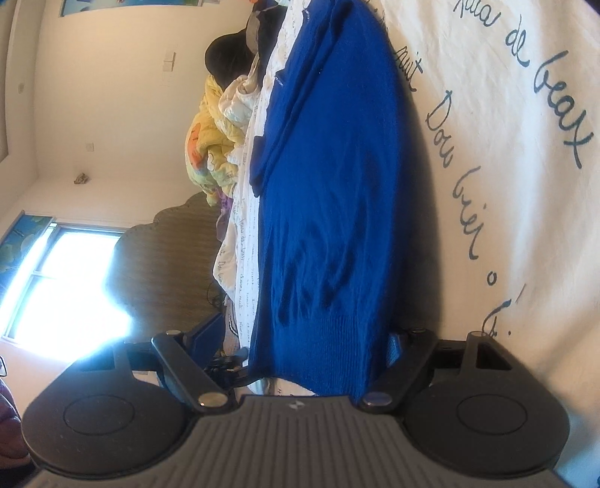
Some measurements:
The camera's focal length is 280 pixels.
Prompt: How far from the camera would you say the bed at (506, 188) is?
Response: The depth is 7.9 cm.

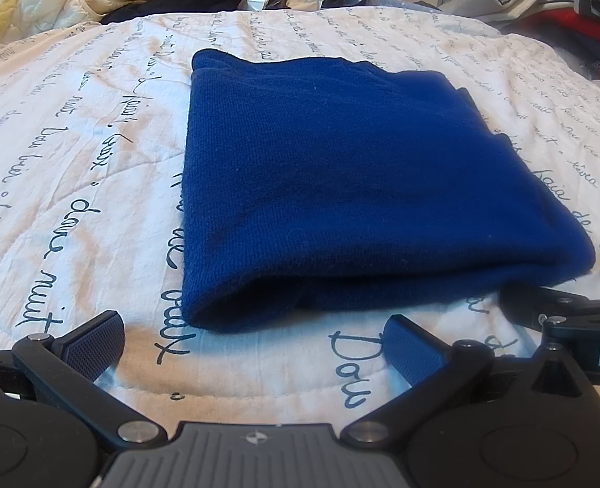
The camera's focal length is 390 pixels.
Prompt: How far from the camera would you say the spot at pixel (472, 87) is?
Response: The depth is 41.3 cm.

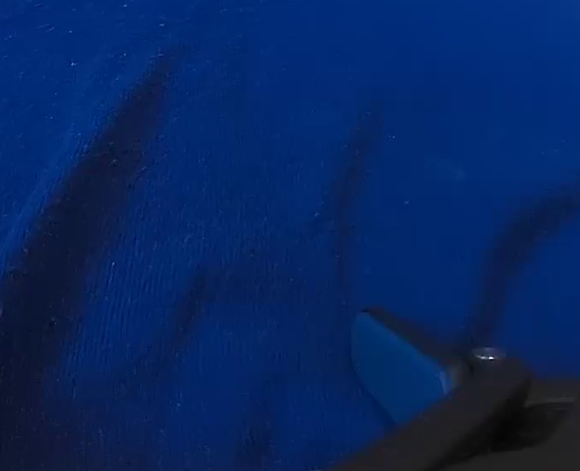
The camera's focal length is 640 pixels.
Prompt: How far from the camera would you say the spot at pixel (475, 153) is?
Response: The depth is 21.0 cm.

